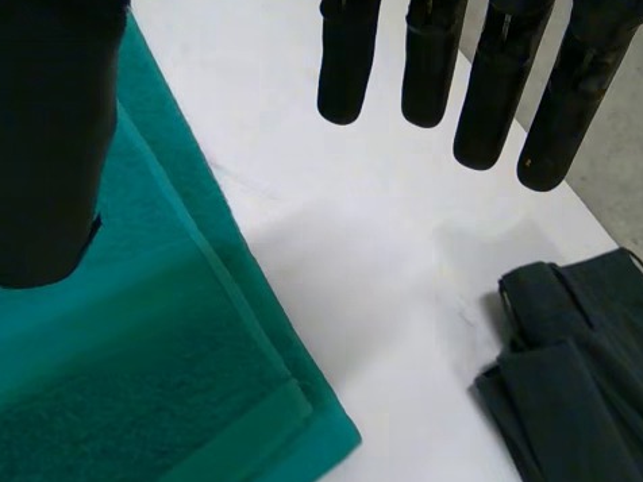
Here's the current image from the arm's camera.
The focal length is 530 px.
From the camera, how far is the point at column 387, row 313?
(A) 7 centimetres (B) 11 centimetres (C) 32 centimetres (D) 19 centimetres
C

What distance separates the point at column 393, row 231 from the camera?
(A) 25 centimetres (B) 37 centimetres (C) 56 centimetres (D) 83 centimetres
B

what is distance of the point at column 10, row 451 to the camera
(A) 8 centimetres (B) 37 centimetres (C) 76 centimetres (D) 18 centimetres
D

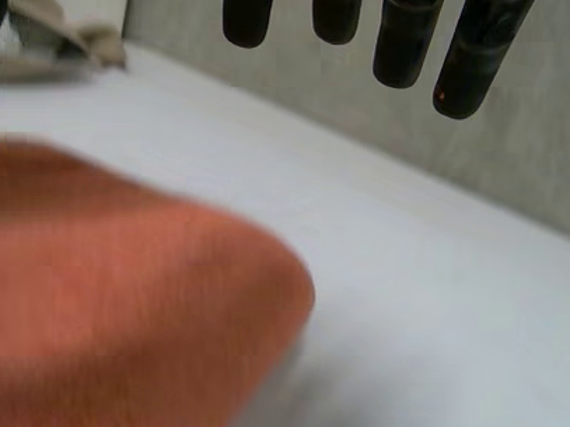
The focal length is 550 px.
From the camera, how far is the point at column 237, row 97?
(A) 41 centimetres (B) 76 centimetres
B

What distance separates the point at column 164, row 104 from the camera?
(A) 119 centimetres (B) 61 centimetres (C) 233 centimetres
B

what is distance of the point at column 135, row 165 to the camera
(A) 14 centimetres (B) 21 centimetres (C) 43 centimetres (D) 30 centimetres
C

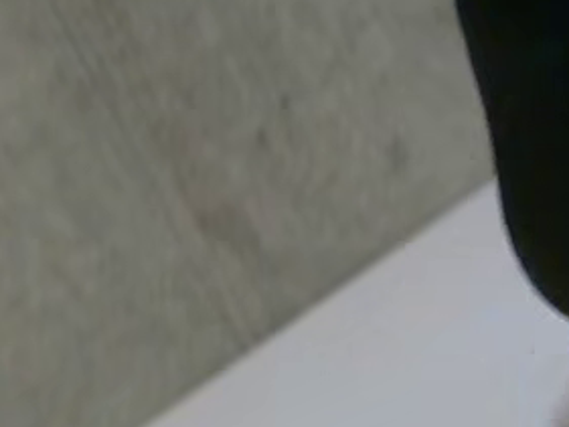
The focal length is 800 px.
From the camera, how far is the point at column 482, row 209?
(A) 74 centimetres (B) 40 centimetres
A

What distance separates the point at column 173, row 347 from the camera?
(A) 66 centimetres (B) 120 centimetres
A

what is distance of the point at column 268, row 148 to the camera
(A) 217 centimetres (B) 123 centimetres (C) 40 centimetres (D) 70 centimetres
D

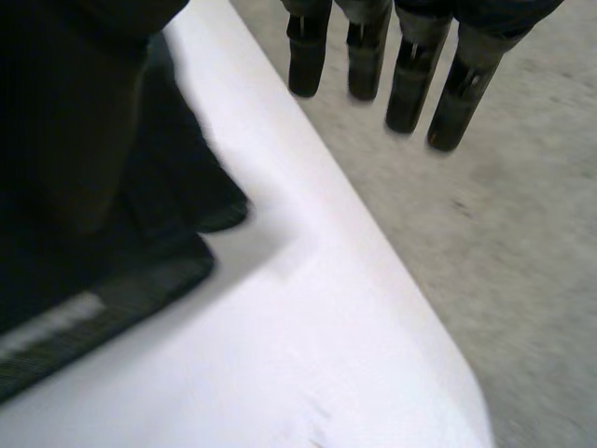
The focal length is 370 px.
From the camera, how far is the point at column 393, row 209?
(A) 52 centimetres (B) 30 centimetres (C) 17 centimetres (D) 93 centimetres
A

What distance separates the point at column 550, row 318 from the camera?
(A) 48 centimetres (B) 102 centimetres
A

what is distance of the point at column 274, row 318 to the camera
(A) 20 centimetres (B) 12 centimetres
A

